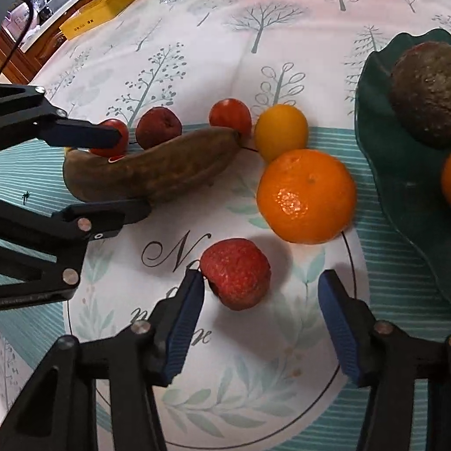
(1) I'd like the distance from the camera to the rough red lychee-like fruit.
Solution: 4.2 inches
(2) To pick up the rough red lychee-like fruit, how wide is it across?
Solution: 1.1 inches
(3) In the actual world, the rough red lychee-like fruit seen at [236, 274] is how far from the tree-printed tablecloth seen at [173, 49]?
Solution: 10.2 inches
